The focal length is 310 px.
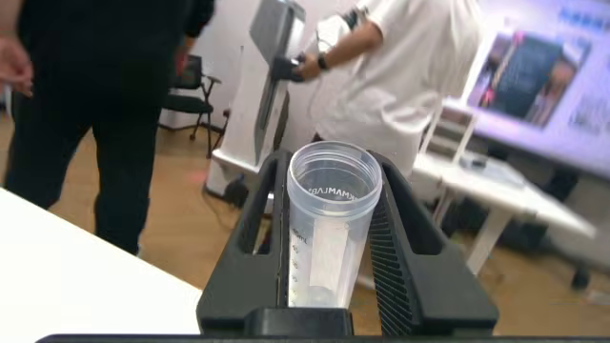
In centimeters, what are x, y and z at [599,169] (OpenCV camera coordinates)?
(217.5, -4.1, 224.5)

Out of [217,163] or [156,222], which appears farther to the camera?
[217,163]

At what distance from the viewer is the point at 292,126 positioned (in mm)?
3294

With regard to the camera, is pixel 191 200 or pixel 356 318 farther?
pixel 191 200

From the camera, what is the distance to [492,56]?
7.418 feet

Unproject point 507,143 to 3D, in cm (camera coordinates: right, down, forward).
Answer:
(159.8, -24.4, 239.2)

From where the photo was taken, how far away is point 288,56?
1906 mm

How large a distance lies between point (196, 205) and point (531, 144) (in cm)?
248.6

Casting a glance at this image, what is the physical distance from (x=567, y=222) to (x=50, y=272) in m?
1.619

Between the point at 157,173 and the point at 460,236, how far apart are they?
249.4cm

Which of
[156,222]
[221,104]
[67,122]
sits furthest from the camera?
[221,104]

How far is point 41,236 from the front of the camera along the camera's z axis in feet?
1.319

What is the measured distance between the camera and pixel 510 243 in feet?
8.529

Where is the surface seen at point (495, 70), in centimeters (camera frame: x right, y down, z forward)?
(143.1, -77.8, 227.7)

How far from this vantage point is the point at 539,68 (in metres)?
2.185

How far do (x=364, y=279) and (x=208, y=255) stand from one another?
0.826 metres

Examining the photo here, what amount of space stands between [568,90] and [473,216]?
114.7 cm

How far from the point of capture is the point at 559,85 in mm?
2177

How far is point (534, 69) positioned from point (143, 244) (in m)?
2.762

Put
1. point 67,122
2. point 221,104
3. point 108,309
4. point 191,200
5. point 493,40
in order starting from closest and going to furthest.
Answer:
point 108,309, point 67,122, point 191,200, point 493,40, point 221,104

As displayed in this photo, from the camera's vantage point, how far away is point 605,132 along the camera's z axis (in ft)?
7.125

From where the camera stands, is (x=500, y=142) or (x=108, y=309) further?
(x=500, y=142)

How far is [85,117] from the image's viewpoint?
0.928 meters
